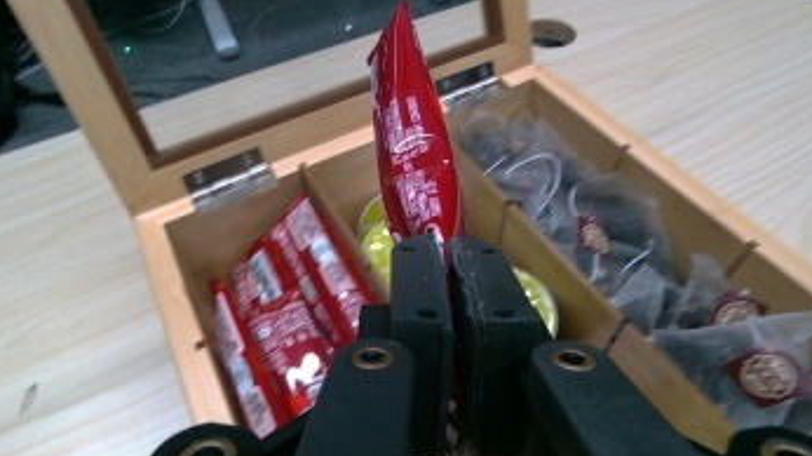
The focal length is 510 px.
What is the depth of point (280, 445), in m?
0.068
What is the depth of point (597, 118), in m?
0.257
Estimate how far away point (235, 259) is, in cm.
25.8
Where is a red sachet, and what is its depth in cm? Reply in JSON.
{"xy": [418, 172], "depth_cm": 13.2}
